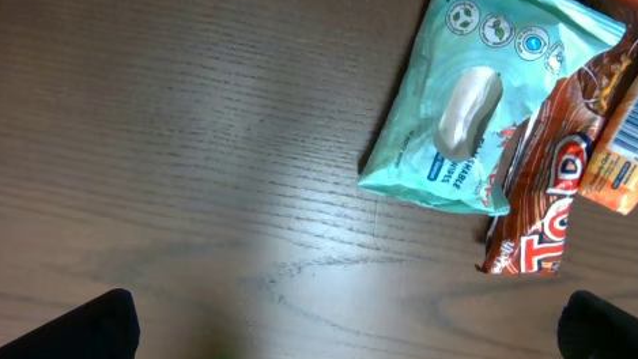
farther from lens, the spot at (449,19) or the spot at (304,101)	the spot at (304,101)
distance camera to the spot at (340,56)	22 centimetres
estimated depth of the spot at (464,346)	32 centimetres
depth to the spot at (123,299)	9 centimetres
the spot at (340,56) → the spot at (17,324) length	29 centimetres
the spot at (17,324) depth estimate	32 centimetres
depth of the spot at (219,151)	24 centimetres
